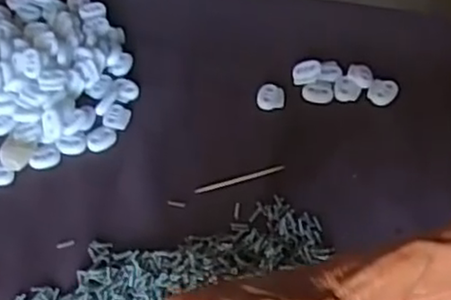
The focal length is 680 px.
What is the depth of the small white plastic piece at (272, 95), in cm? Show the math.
Endpoints: (256, 97), (285, 97)
Real size ~ 2.2 cm
Size in the image = 285 - 256 = 29 px
Depth = focal length * real size / size in the image = 680 * 2.2 / 29 = 51.6 cm
